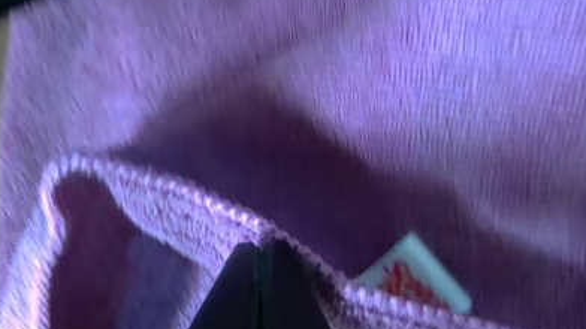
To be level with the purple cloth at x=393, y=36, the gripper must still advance 4.5 centimetres.
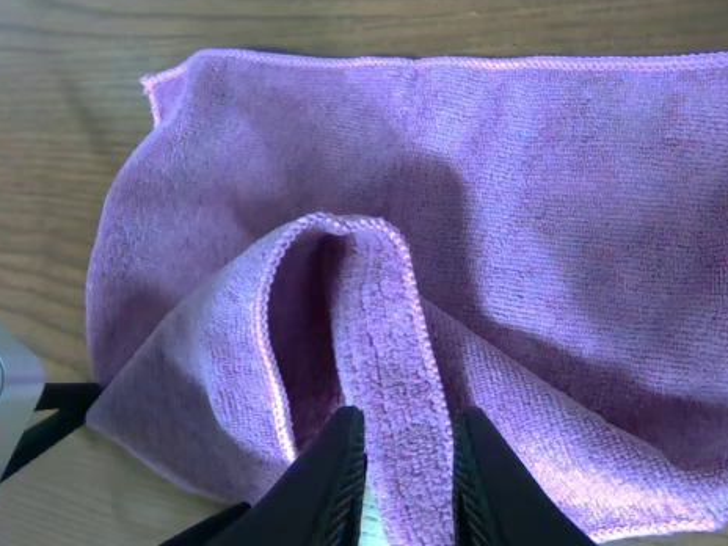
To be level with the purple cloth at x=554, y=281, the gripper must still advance 9.4 centimetres.
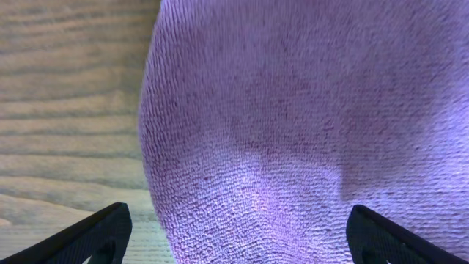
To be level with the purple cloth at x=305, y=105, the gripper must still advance 2.5 centimetres.
